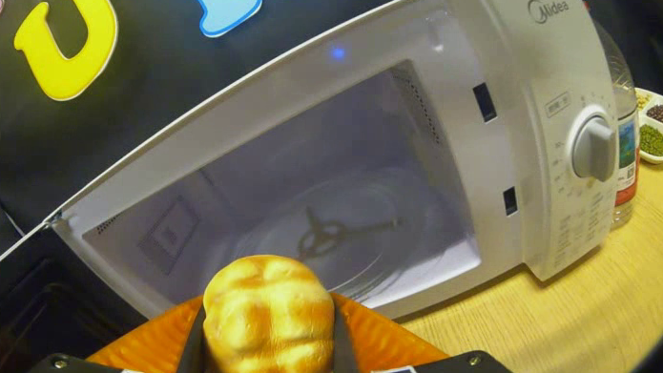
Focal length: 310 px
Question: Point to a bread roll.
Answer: (268, 325)

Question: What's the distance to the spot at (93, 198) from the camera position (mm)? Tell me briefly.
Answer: The camera sees the spot at (93, 198) at a depth of 155 millimetres.

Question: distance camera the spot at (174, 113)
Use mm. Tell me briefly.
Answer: The z-distance from the camera to the spot at (174, 113) is 471 millimetres.

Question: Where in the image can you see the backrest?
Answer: I can't spot any backrest.

